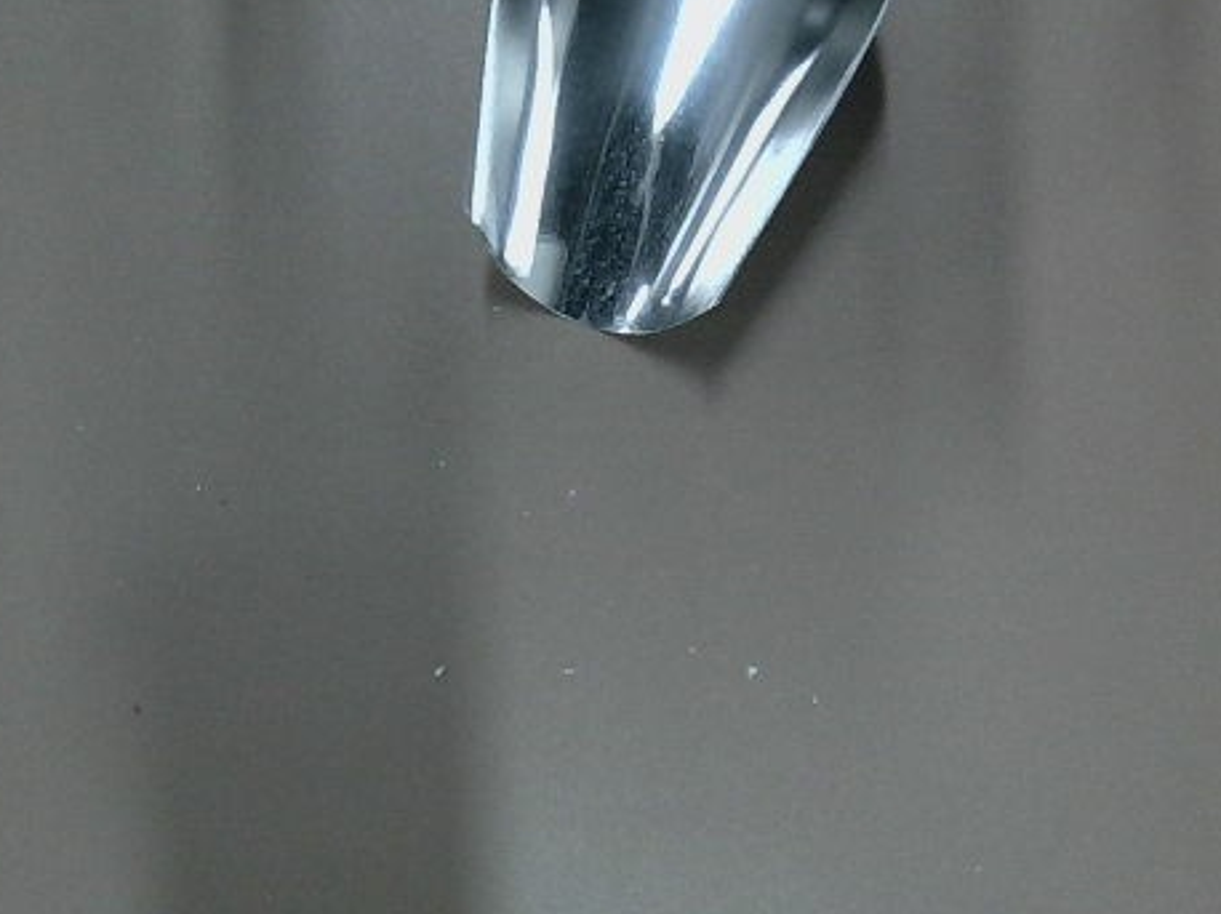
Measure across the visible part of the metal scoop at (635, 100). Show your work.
Physical size ~ 8.8 cm
Edge pixels: (483, 85), (825, 119)
Size in the image = sqrt((825 - 483)**2 + (119 - 85)**2) = 344 px
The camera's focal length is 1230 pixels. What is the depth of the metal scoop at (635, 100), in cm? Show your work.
Distance = focal length * physical size / size in the image = 1230 * 8.8 / 344 = 31.5 cm
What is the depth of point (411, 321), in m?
0.335
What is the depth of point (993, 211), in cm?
33.3
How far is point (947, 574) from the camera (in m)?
0.334
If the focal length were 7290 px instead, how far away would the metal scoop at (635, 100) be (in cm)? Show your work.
Distance = focal length * physical size / size in the image = 7290 * 8.8 / 344 = 186.5 cm
